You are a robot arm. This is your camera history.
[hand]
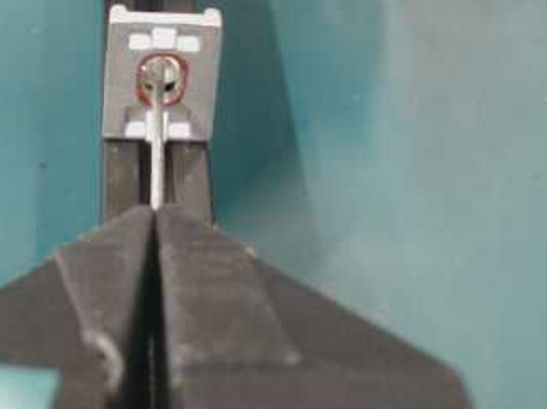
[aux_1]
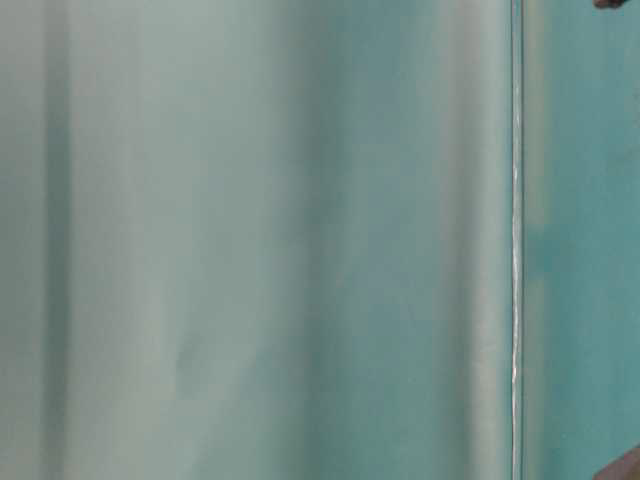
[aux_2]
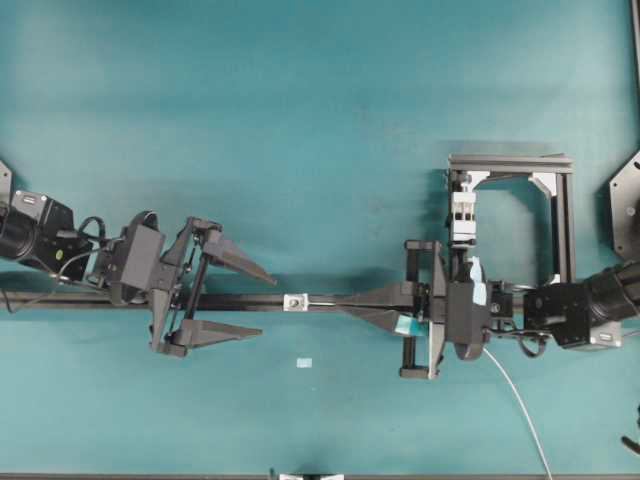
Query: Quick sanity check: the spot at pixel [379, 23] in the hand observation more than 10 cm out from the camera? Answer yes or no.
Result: Yes.
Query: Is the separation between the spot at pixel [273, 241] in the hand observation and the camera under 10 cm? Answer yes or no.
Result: No.
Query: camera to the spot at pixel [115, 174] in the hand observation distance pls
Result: About 19.4 cm.
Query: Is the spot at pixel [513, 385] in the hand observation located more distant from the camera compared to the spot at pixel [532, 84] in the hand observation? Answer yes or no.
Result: No.
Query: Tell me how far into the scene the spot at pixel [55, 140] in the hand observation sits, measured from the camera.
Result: About 25.0 cm.
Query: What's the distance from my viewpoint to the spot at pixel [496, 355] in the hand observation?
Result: About 22.6 cm.
